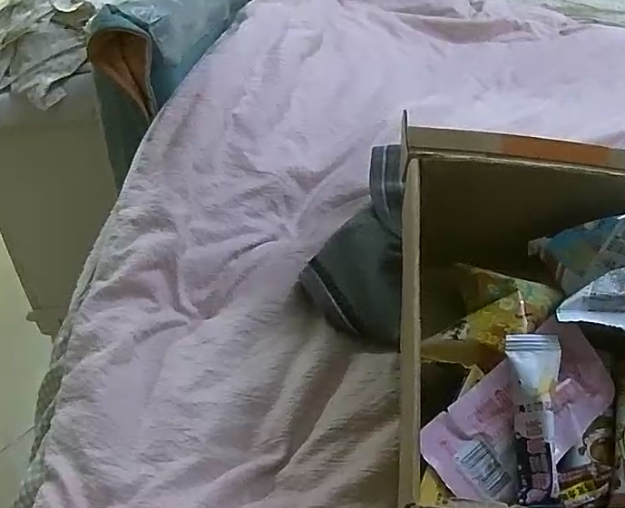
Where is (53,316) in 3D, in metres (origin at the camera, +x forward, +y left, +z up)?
(1.003, 0.505, -0.098)

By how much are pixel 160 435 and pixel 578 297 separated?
9.97 inches

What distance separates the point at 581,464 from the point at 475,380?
0.248ft

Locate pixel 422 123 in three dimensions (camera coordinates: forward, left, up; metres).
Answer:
(0.638, -0.123, 0.155)

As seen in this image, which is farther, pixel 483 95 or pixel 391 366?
pixel 483 95

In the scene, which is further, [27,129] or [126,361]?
[27,129]

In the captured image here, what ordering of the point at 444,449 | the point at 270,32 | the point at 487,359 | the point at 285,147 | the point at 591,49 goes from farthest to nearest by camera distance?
the point at 591,49, the point at 270,32, the point at 285,147, the point at 487,359, the point at 444,449

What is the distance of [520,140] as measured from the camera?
1.489 ft

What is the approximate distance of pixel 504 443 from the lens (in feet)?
0.808

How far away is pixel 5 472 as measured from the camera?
0.871 meters

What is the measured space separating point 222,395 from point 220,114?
0.900 ft

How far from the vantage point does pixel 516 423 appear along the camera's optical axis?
0.241m

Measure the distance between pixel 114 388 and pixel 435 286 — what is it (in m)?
0.223

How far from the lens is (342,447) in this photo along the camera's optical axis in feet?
1.015

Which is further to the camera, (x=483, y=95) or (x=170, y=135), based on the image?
(x=483, y=95)

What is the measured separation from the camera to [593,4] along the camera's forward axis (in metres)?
1.319

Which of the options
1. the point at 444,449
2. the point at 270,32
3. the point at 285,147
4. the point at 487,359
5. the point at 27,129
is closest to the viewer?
the point at 444,449

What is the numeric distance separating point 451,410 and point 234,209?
0.288 meters

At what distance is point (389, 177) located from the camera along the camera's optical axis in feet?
1.583

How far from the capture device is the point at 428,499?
0.794ft

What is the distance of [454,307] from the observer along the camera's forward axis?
35.1 cm

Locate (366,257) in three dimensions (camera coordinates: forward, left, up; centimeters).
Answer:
(40.5, -3.9, -0.2)

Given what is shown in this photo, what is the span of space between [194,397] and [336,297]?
4.69 inches
